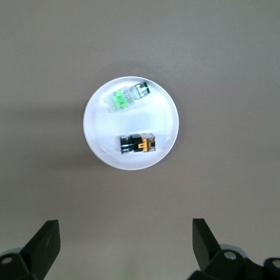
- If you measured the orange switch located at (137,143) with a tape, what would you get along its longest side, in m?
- 0.065 m
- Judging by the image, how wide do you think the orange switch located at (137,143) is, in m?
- 0.035 m
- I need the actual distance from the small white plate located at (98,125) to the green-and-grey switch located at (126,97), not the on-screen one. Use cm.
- 8.6 cm
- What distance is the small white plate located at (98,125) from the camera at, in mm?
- 451 mm
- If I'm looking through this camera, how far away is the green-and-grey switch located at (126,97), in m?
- 0.411 m
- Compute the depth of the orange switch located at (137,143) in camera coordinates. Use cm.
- 42.6 cm
